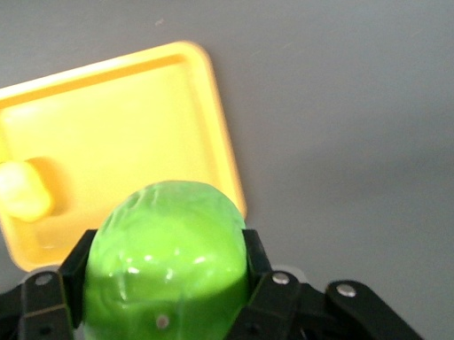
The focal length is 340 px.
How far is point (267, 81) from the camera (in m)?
0.450
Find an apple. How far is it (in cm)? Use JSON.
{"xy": [166, 257], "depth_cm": 11.3}
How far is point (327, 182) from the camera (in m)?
0.465
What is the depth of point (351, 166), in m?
0.461
